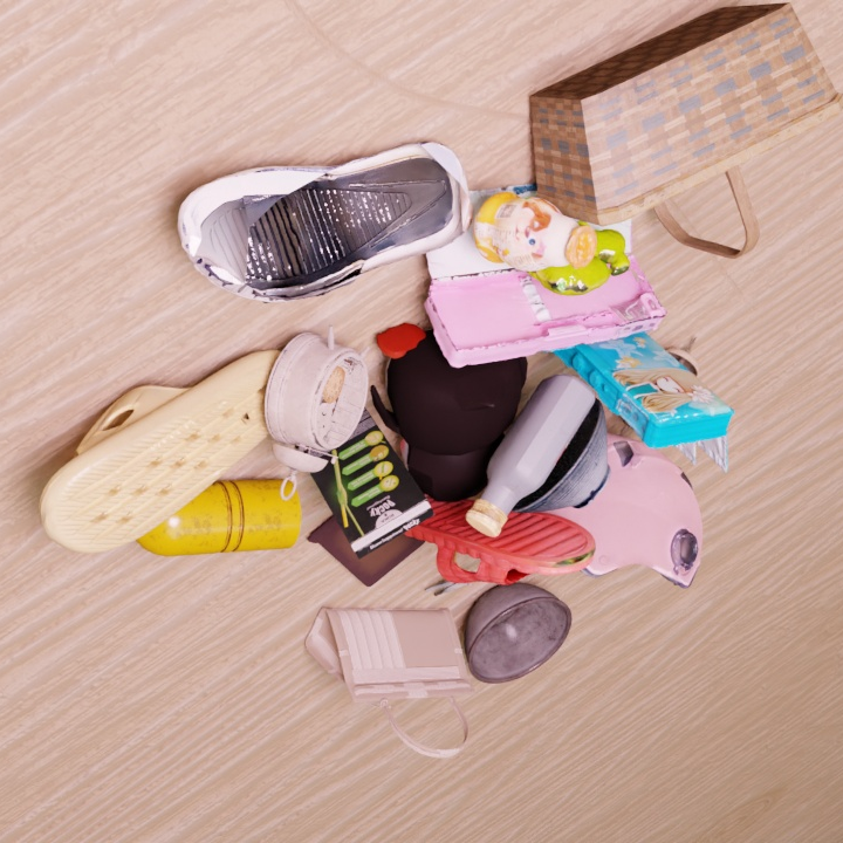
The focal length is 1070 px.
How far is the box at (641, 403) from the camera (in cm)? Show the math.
Endpoints: (589, 343), (725, 471)
Physical size ~ 18.4 cm
Size in pixels = sqrt((725 - 589)**2 + (471 - 343)**2) = 187 px
Distance = focal length * physical size / size in pixels = 1070 * 18.4 / 187 = 105.3 cm
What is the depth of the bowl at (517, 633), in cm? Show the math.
Endpoints: (463, 627), (571, 627)
Physical size ~ 13.5 cm
Size in pixels = 571 - 463 = 108 px
Distance = focal length * physical size / size in pixels = 1070 * 13.5 / 108 = 133.8 cm
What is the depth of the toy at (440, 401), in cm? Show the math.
Endpoints: (431, 332), (431, 498)
Physical size ~ 16.1 cm
Size in pixels = 498 - 332 = 166 px
Distance = focal length * physical size / size in pixels = 1070 * 16.1 / 166 = 103.8 cm
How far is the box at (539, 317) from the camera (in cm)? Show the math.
Endpoints: (425, 308), (643, 272)
Physical size ~ 20.8 cm
Size in pixels = sqrt((643 - 425)**2 + (308 - 272)**2) = 221 px
Distance = focal length * physical size / size in pixels = 1070 * 20.8 / 221 = 100.7 cm
